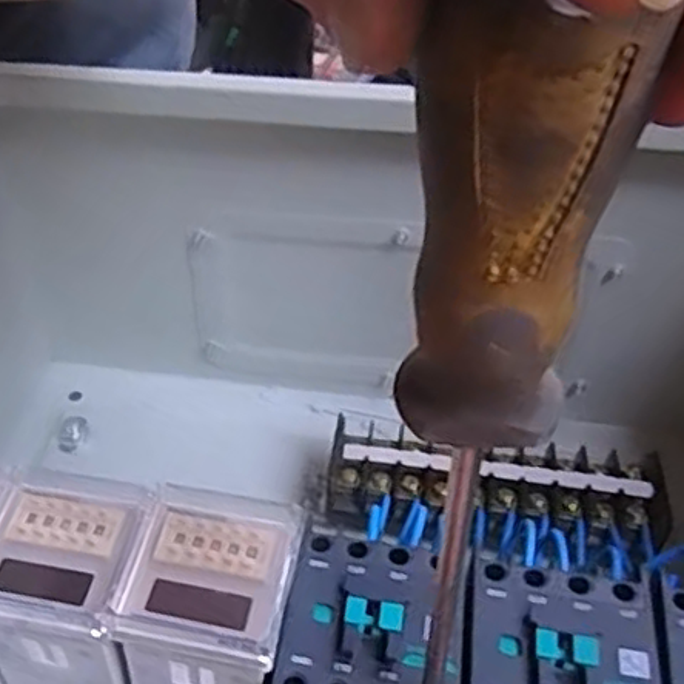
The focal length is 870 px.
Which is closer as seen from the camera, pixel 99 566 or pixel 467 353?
pixel 467 353

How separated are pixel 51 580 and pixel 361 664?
102 millimetres

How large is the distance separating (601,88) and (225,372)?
1.337 ft

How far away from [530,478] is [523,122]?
302 millimetres

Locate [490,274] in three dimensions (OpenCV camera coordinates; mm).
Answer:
(21, -10, 131)

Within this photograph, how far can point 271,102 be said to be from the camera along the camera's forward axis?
35.9 cm

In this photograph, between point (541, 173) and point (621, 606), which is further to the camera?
point (621, 606)

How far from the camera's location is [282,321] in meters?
0.47

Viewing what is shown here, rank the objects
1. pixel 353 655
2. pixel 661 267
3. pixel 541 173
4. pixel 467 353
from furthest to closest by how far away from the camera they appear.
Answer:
pixel 661 267 → pixel 353 655 → pixel 467 353 → pixel 541 173

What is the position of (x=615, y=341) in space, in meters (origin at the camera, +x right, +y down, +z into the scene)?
(0.136, 0.000, 0.453)

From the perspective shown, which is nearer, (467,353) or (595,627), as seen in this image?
(467,353)

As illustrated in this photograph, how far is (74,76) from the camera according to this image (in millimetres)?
362

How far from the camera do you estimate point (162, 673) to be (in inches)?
10.91

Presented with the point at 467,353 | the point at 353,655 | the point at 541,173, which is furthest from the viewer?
the point at 353,655

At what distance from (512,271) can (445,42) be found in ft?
0.12

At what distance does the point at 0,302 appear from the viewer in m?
0.45

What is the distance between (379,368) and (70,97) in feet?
0.70

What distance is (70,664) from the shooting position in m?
0.28

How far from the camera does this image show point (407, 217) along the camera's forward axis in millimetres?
406

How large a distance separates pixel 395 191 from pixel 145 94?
116mm

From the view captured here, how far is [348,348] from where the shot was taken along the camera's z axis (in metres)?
0.48

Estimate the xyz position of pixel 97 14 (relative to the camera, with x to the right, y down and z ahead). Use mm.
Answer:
(-111, -149, 392)

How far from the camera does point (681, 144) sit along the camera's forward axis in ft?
1.15
